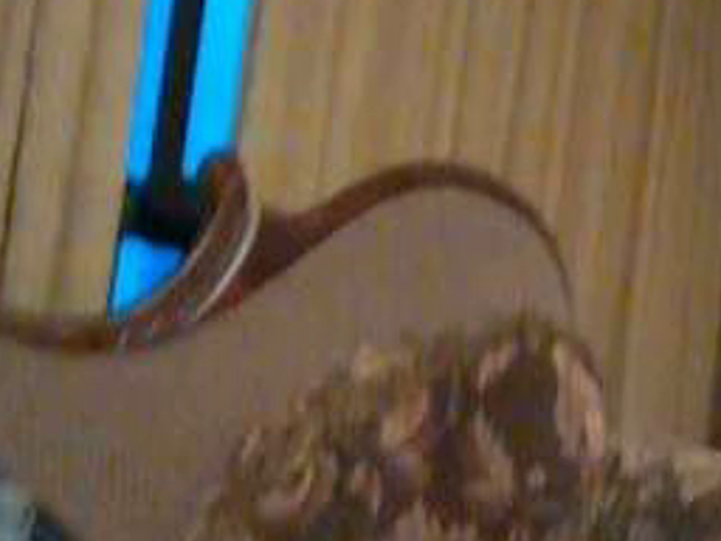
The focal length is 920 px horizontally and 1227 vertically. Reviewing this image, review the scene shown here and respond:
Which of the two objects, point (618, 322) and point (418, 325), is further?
point (618, 322)

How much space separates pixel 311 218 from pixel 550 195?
1171 mm

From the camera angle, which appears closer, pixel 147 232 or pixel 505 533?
pixel 505 533

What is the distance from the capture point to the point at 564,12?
279.9 centimetres

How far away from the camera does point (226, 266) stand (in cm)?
174.4

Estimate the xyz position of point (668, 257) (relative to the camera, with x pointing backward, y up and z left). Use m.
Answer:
(-3.071, 0.040, -1.066)

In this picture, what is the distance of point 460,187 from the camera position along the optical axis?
2.038 meters

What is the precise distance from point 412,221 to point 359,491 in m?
0.625

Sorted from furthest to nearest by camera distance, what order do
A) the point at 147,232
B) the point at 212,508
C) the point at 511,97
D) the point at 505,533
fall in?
the point at 511,97, the point at 147,232, the point at 505,533, the point at 212,508

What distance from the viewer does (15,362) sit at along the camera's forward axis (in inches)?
60.48

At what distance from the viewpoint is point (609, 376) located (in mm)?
3007

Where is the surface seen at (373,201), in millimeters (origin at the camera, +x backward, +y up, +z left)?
(-1919, 103, -33)

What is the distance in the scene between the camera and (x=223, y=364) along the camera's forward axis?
65.84 inches

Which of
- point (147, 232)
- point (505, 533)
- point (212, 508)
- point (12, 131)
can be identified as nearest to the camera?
point (212, 508)

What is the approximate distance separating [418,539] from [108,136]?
1.058m

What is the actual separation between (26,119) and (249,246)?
59.0 cm

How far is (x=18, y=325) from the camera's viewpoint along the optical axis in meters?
1.567

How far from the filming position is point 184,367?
1.647m

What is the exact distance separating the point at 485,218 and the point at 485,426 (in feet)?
1.770

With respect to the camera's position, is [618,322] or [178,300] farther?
[618,322]

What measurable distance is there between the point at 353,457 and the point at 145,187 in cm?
106.7

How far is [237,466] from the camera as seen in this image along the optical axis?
4.644ft

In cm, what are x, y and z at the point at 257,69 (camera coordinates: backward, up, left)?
(-236.4, 36.0, 23.2)
